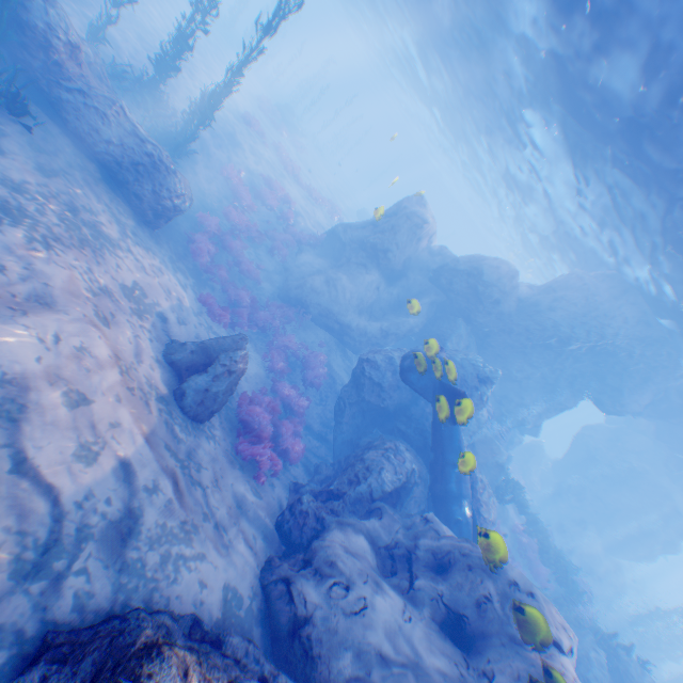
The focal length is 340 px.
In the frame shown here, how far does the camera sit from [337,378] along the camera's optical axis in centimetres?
1723

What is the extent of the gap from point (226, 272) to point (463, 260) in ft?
41.1

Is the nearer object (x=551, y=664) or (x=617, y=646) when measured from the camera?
(x=551, y=664)

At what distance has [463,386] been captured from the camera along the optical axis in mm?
15117

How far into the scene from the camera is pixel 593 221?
17.3m

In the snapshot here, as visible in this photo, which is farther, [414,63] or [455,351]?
[414,63]

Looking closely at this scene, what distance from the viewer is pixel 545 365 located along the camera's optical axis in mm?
20562

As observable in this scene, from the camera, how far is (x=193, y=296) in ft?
42.1

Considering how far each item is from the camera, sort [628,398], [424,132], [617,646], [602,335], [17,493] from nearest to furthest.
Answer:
[17,493], [617,646], [602,335], [628,398], [424,132]

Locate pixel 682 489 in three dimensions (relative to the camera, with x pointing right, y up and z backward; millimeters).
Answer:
(26349, -11422, -26391)

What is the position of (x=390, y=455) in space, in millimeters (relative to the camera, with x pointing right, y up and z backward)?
(1522, -3562, -10703)

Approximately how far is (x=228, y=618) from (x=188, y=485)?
2258mm

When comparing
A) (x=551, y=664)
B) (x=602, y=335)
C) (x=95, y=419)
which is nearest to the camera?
(x=95, y=419)

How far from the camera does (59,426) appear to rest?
15.6 feet

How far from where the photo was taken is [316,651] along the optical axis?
18.7 ft

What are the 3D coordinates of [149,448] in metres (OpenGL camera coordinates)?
(-3.37, -1.89, -6.01)

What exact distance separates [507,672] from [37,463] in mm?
7898

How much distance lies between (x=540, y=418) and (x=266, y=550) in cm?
2049

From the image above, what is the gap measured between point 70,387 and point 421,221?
54.4ft

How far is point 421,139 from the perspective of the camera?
2227 inches

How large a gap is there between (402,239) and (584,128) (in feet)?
27.1

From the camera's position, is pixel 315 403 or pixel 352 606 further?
pixel 315 403

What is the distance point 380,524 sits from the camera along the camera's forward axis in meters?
8.75
